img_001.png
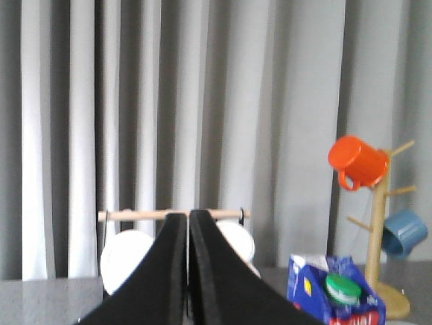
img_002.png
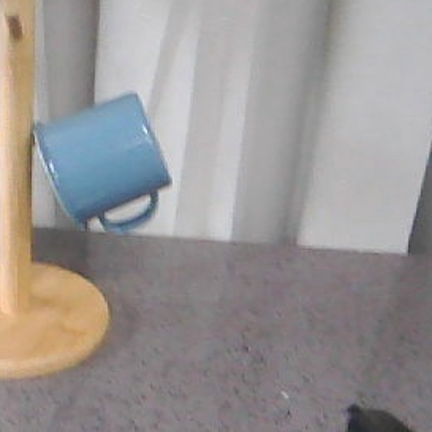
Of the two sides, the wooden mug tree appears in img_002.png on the left.
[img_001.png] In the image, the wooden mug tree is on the right.
